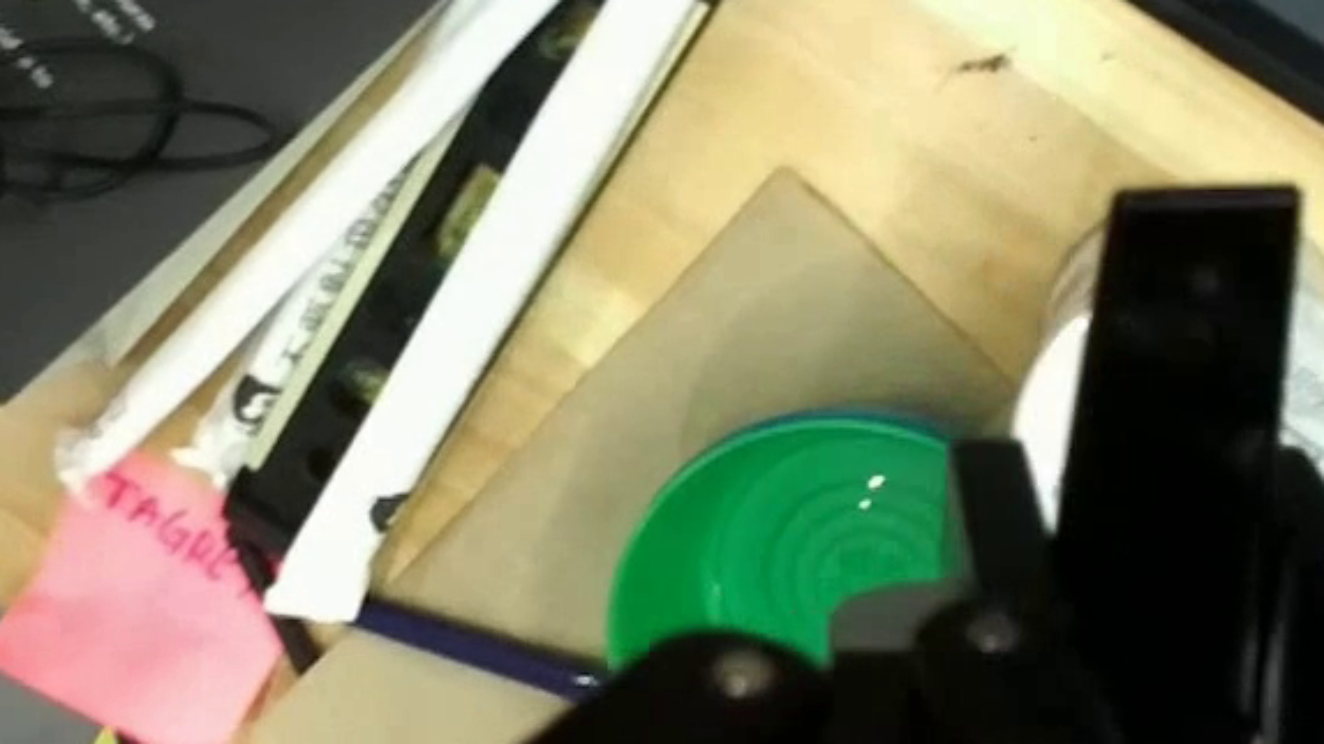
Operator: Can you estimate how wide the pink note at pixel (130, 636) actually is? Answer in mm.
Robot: Approximately 75 millimetres
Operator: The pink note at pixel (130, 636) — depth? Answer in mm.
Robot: Approximately 488 millimetres
